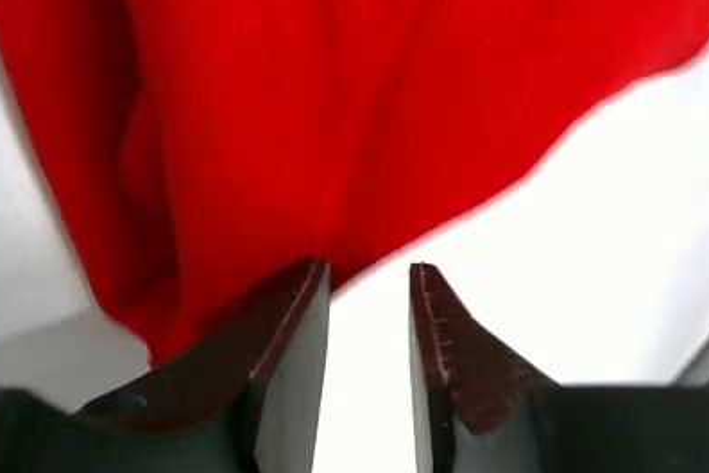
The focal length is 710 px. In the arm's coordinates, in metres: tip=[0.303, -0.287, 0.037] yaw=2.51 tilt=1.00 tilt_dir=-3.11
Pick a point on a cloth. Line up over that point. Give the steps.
Cloth: at (303, 2)
Spot straight below the gripper: (315, 258)
Offset right in the image ≈ 0.002 m
Offset up in the image ≈ 0.055 m
Image right, in the arm's axes = (cos(yaw), sin(yaw)) = (cos(2.51), sin(2.51)) = (-0.807, 0.590)
Image up, in the arm's axes = (-sin(yaw), cos(yaw)) = (-0.590, -0.807)
Move = offset right × image right + offset up × image up = 0.002 × (-0.807, 0.590) + 0.055 × (-0.590, -0.807) = (-0.034, -0.043) m
Target = tip + move = (0.303, -0.287) + (-0.034, -0.043) = (0.269, -0.330) m
Length of the move = √((-0.034)² + (-0.043)²) = 0.055 m
Lined up already (within 0.02 m)? 0.055 ≥ 0.02, so no
